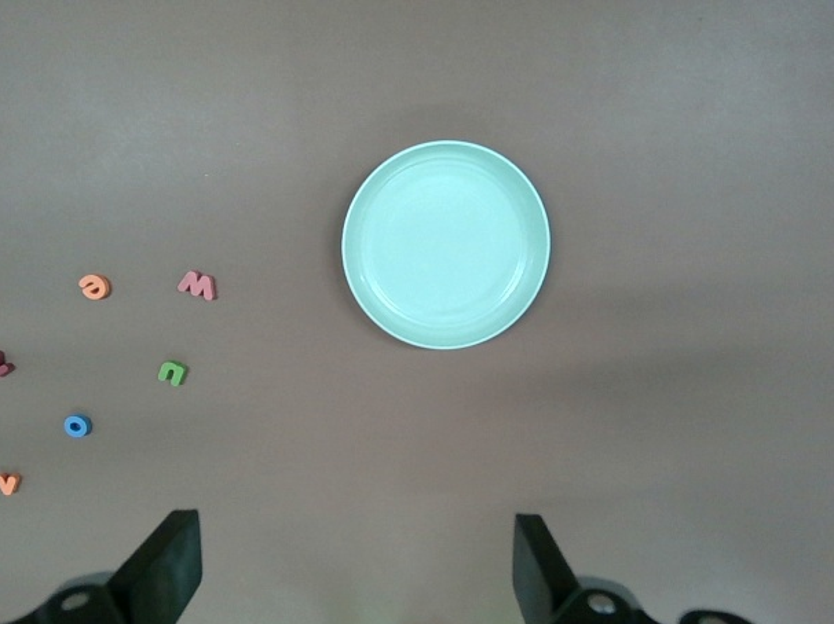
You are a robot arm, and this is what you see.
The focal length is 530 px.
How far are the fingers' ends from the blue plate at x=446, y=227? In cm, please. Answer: 40.1
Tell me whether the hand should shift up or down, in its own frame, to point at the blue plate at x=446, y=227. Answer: up
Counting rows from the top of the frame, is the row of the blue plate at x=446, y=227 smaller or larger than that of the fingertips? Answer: smaller
